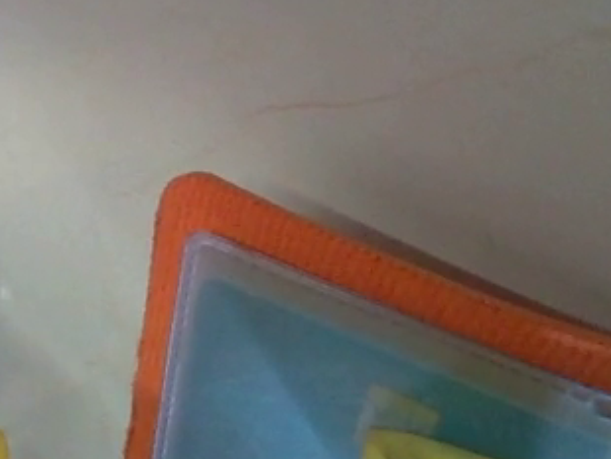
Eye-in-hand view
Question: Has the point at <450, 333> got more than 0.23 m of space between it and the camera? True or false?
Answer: False

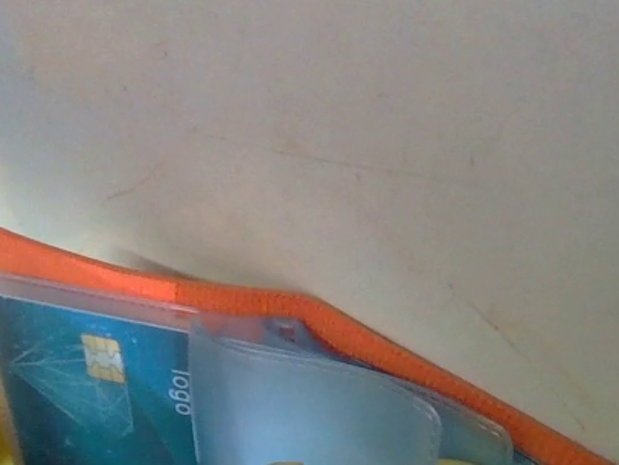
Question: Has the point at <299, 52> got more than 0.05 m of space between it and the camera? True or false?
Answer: True

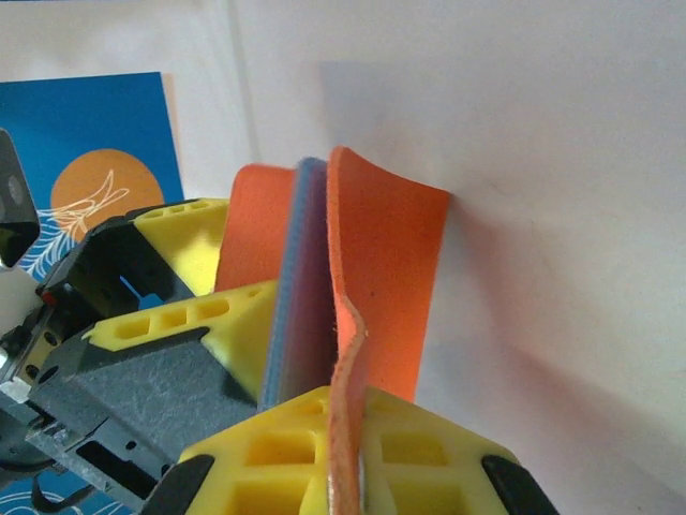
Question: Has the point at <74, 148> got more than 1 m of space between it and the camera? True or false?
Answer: False

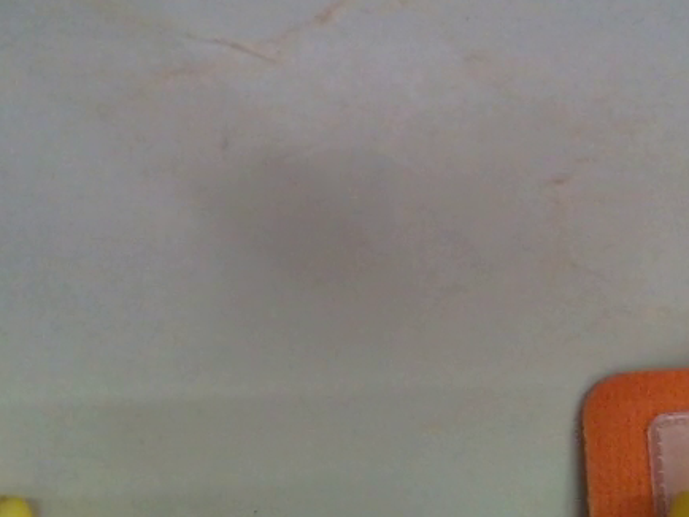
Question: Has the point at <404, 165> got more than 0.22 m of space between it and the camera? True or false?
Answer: False

